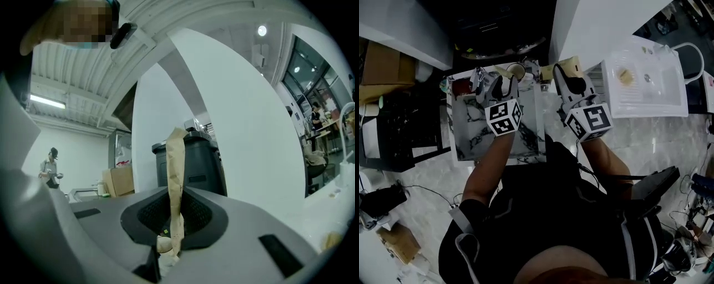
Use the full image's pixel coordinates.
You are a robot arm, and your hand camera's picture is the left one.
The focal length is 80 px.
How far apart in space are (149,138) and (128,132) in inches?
39.04

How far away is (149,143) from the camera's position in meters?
0.978

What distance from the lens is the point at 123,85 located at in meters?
1.211

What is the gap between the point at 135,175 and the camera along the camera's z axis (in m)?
0.744

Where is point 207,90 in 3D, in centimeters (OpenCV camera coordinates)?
(9.2, -16.5, 22.7)

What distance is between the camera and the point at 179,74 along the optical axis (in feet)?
11.342

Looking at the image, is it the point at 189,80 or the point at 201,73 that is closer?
the point at 201,73

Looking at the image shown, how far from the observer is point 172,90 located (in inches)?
84.97

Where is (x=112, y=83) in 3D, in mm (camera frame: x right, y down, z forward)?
(-1361, -1262, 1256)

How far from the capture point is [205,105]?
0.224 metres

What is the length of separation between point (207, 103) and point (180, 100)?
252.8 centimetres

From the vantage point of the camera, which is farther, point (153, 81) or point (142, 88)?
point (153, 81)

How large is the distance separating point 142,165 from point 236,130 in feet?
2.778

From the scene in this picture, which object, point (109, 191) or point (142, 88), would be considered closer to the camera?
point (109, 191)

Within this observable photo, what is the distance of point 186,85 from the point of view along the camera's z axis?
411.9 centimetres

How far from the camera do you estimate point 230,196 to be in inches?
6.02

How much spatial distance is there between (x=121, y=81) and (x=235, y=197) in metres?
1.953
